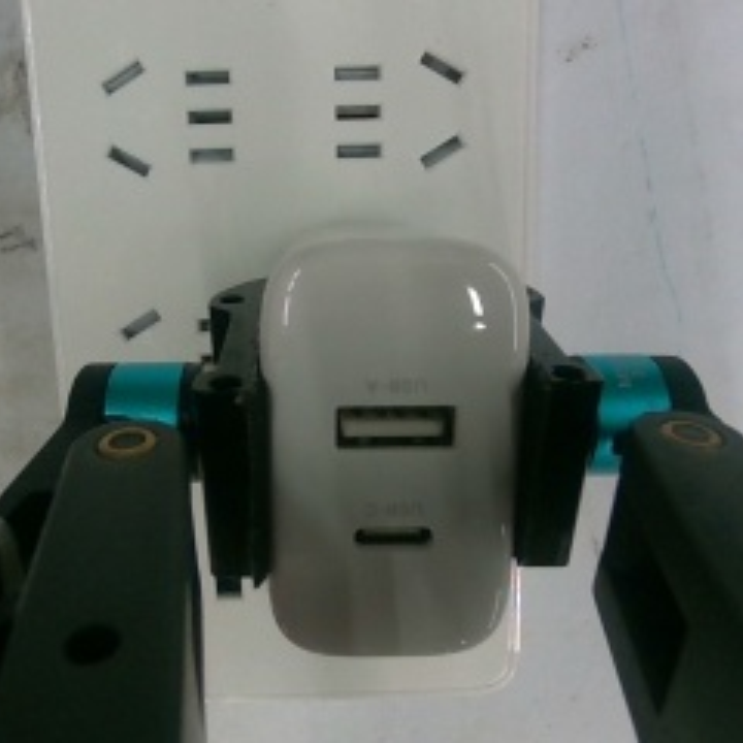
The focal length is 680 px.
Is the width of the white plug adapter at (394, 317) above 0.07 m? no
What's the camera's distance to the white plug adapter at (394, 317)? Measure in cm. approx. 8.7 cm
